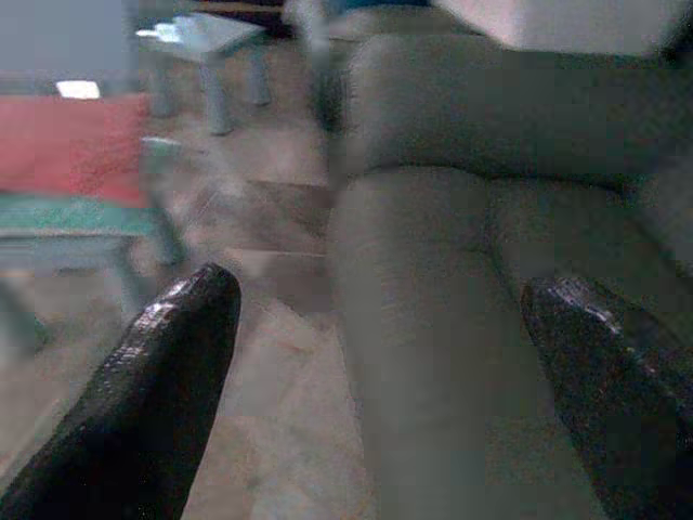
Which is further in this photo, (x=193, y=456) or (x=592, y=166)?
(x=592, y=166)

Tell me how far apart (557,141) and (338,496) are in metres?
0.735

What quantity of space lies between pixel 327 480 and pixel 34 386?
2.012 ft

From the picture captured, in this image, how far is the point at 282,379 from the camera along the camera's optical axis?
36.85 inches

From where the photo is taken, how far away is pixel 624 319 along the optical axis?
0.240 feet

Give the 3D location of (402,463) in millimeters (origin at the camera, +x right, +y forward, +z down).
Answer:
(56, 435, 202)

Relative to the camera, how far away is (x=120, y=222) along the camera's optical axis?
73.9 cm

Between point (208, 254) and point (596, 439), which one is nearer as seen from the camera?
point (596, 439)

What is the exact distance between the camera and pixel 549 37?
74.7 centimetres

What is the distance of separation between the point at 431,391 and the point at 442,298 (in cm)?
12.3

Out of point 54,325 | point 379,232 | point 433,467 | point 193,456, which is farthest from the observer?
point 54,325

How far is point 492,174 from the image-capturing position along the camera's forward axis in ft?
2.482

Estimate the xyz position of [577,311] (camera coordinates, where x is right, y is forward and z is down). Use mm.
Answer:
(42, 80, 10)

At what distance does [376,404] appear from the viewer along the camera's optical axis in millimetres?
500

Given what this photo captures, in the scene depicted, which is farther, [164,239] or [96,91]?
[164,239]

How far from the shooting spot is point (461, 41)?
747 millimetres

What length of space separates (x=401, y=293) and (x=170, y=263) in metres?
0.793

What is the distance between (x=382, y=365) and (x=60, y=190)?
22.43 inches

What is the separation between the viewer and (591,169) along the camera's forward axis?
79.9cm

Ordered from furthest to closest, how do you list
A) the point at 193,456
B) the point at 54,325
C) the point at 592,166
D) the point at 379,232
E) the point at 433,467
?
the point at 54,325 → the point at 592,166 → the point at 379,232 → the point at 433,467 → the point at 193,456

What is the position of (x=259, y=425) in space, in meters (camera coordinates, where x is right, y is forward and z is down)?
(-0.169, 0.866, 0.328)

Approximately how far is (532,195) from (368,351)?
0.433 metres

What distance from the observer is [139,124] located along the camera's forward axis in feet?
2.576
